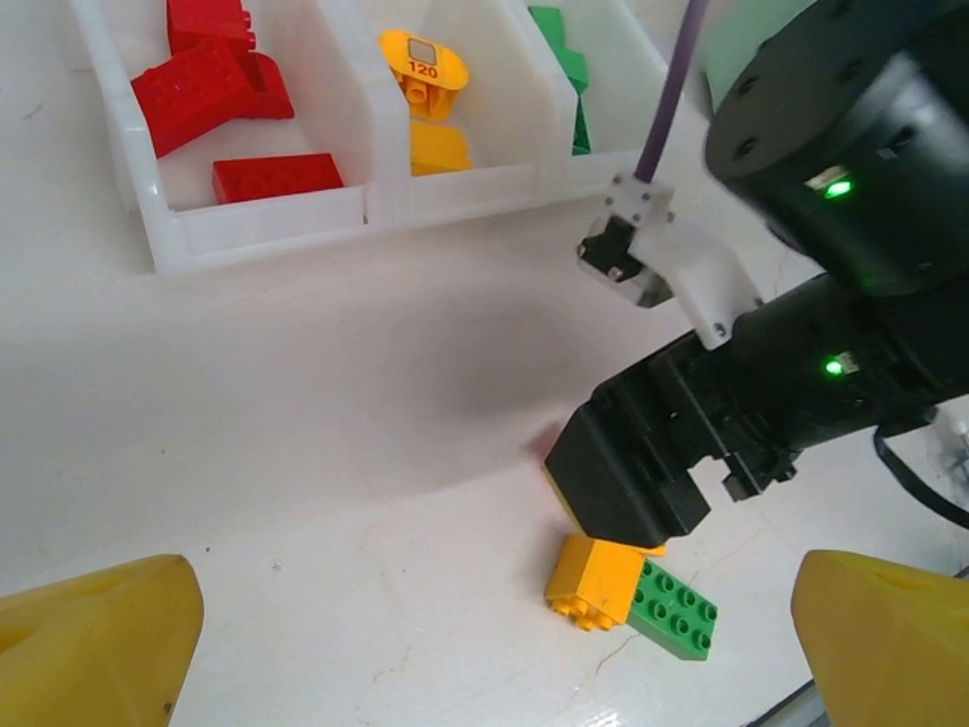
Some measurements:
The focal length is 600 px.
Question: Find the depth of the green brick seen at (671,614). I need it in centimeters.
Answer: Maybe 32.3 centimeters.

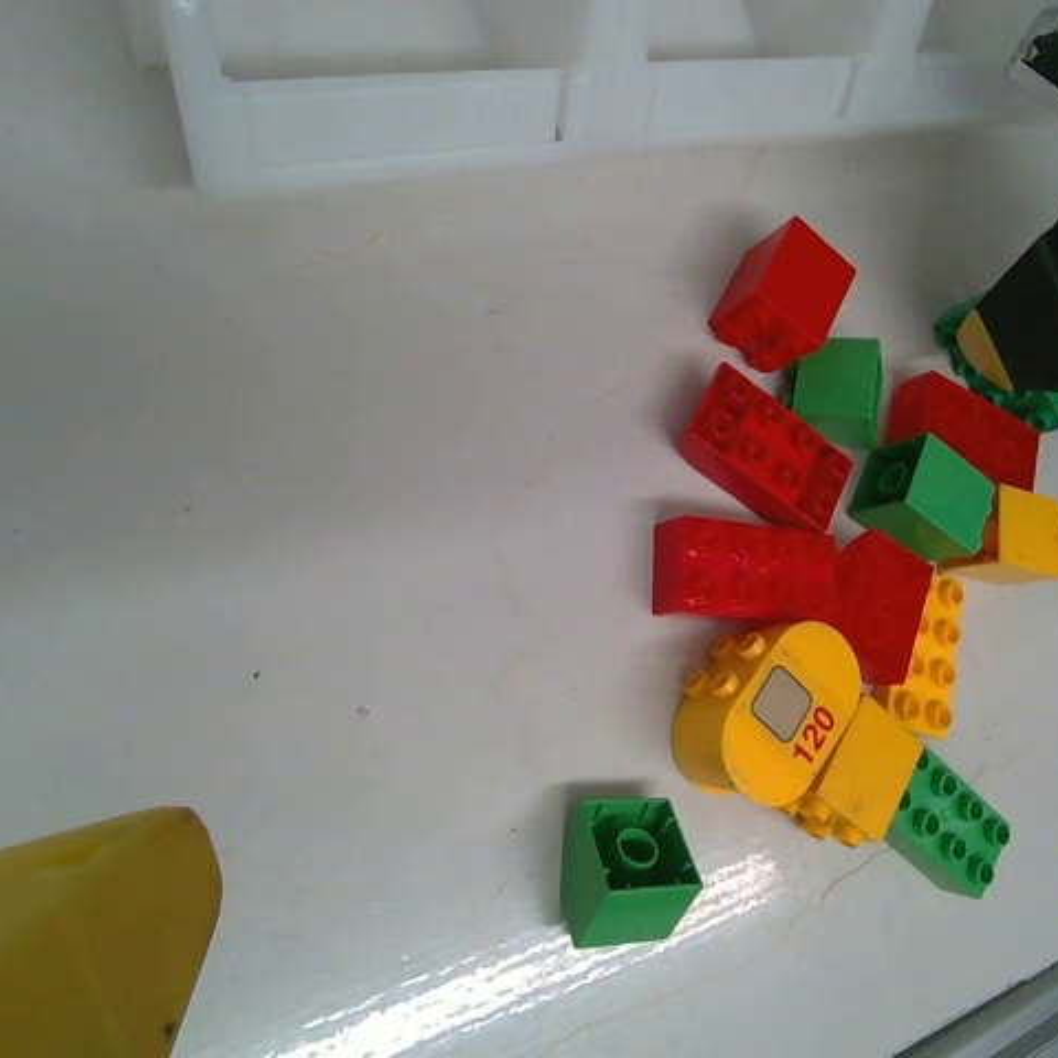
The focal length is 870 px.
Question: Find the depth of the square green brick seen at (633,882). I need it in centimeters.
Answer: Maybe 25.1 centimeters.

